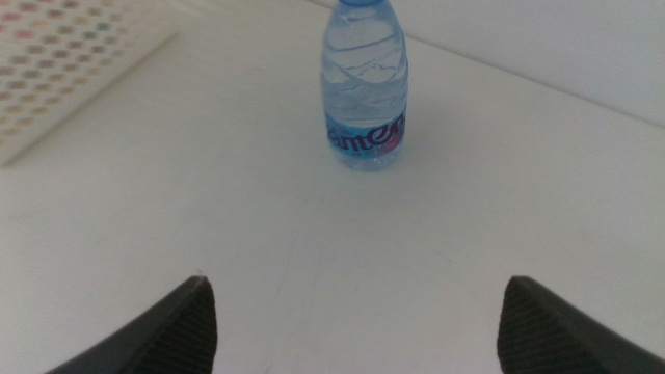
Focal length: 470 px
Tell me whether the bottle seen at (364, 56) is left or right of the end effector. right
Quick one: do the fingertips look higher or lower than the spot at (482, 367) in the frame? higher
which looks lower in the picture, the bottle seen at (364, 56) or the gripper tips the gripper tips
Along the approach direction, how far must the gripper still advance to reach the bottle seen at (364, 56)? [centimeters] 22.5 centimeters
